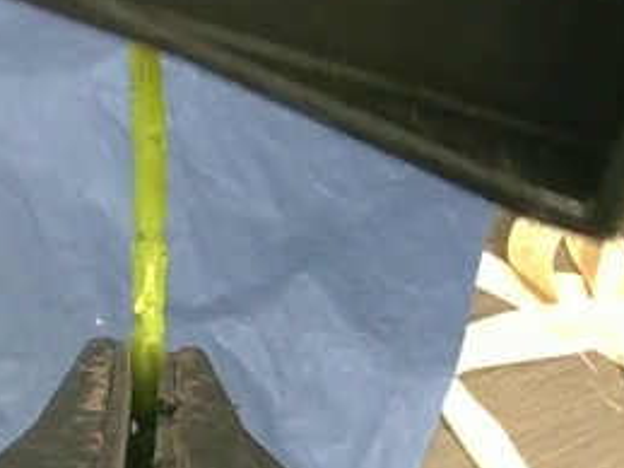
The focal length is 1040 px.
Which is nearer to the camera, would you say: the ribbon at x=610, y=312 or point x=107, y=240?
Pretty sure it's point x=107, y=240.
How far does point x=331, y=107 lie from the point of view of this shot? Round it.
About 12 cm.
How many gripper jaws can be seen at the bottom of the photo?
Two gripper jaws can be seen.
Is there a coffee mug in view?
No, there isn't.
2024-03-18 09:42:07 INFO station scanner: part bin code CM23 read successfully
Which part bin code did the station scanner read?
The scanner read part bin code CM23.
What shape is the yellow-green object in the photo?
It is long, thin and straight, like a stick.
